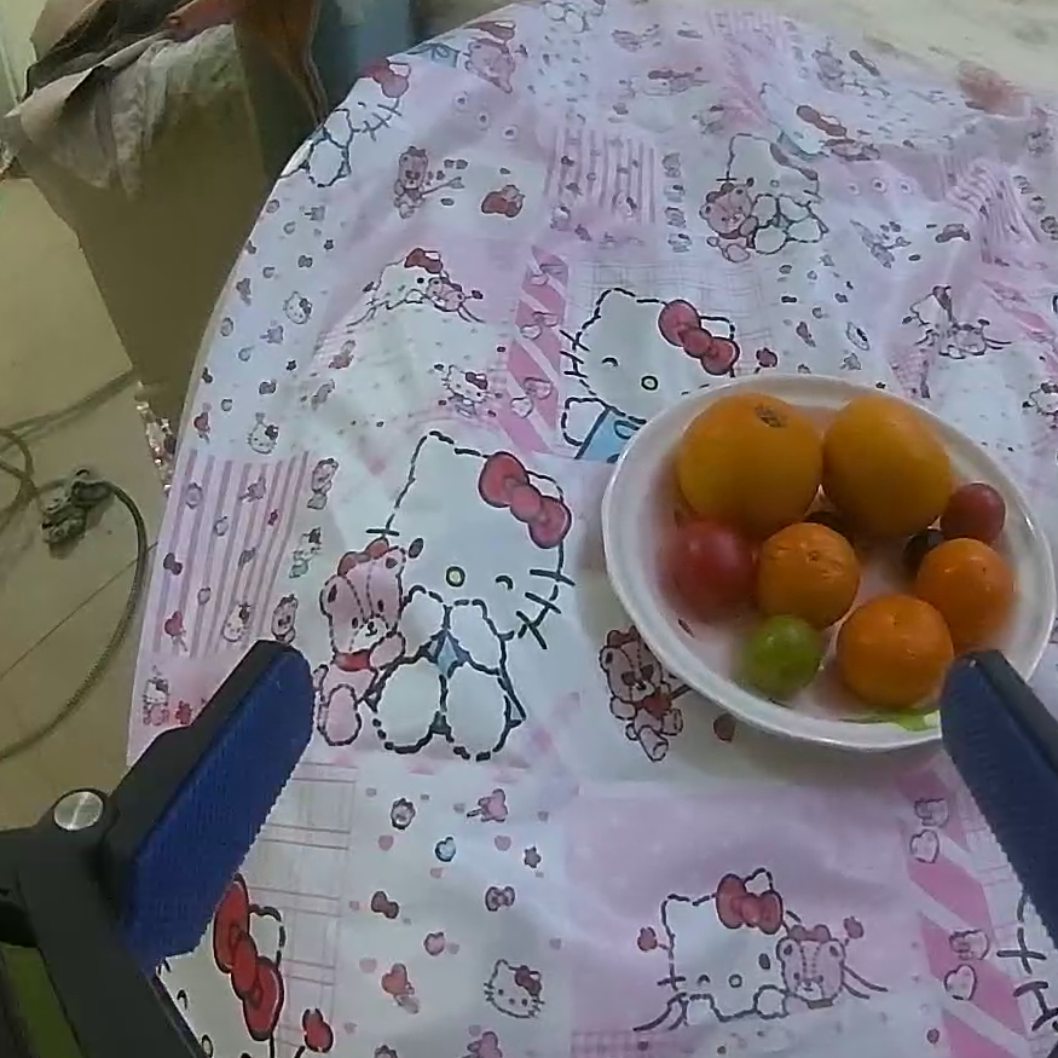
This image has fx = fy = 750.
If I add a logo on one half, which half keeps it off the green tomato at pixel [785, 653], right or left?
left

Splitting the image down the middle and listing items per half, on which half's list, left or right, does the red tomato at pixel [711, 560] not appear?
left

